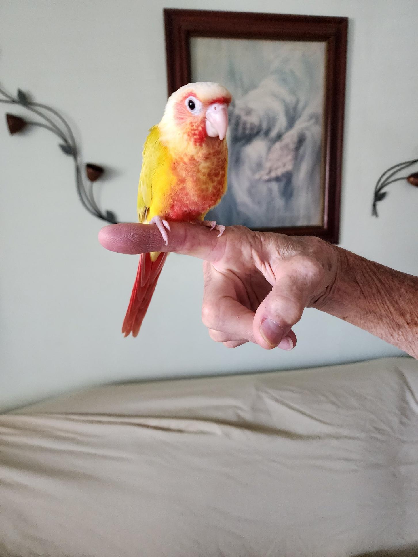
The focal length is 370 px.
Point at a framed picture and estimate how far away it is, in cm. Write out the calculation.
Pixel: (271, 111)
Edge pixels: (237, 12), (313, 234)
Size in pixels = √((313 - 237)² + (234 - 12)²) = 235 px
Real size ≈ 75.5 cm
Depth = focal length × real size / size in pixels = 370 × 75.5 / 235 = 118.9 cm
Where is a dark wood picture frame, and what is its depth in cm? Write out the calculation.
Pixel: (276, 32)
Edge pixels: (202, 10), (338, 240)
Size in pixels = √((338 - 202)² + (240 - 10)²) = 267 px
Real size ≈ 83.4 cm
Depth = focal length × real size / size in pixels = 370 × 83.4 / 267 = 115.6 cm
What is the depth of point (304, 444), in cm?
101.4
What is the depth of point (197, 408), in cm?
115.1
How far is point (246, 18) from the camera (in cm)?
111.1
